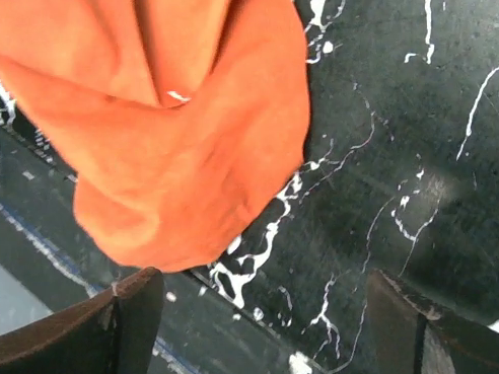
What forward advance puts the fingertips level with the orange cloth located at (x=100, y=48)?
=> 4.0 in
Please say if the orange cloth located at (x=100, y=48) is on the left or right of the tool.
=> Left
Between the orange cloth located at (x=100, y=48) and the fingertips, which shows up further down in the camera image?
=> The fingertips
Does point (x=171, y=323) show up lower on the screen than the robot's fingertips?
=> Yes
